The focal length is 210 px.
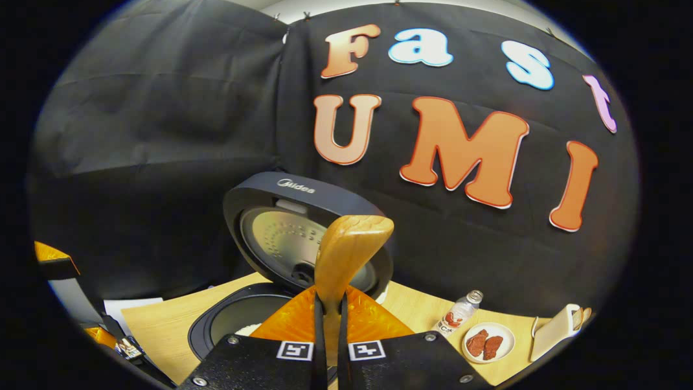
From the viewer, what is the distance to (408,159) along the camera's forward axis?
1.935 ft

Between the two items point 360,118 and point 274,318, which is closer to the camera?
point 274,318

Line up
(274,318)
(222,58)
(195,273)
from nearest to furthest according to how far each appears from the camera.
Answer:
(274,318) → (222,58) → (195,273)

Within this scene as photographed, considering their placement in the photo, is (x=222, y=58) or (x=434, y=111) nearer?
(x=434, y=111)

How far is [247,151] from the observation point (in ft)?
2.542

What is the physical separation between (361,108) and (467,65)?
405 mm

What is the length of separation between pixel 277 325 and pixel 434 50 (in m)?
0.786

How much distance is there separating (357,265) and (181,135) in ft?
3.010

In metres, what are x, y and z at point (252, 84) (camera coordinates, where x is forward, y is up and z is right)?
(0.688, 0.525, -0.380)

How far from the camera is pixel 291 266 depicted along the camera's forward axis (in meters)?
0.268

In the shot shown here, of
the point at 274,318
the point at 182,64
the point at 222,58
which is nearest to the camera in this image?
the point at 274,318

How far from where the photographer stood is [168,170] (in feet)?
1.960

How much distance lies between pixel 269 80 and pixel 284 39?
0.264 m

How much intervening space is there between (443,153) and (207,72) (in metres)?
1.011

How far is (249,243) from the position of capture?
25.4 cm

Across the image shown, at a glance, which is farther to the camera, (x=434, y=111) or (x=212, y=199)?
(x=212, y=199)

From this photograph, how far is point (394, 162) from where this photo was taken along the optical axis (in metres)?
0.613

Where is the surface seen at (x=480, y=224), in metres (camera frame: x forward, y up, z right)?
(0.508, -0.097, 0.393)

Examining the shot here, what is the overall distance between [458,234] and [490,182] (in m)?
0.196

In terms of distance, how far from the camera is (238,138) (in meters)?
0.766

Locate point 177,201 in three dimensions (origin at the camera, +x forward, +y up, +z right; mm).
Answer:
(663, -36, -711)

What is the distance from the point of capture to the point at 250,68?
0.664 meters

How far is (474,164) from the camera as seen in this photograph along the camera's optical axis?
19.64 inches
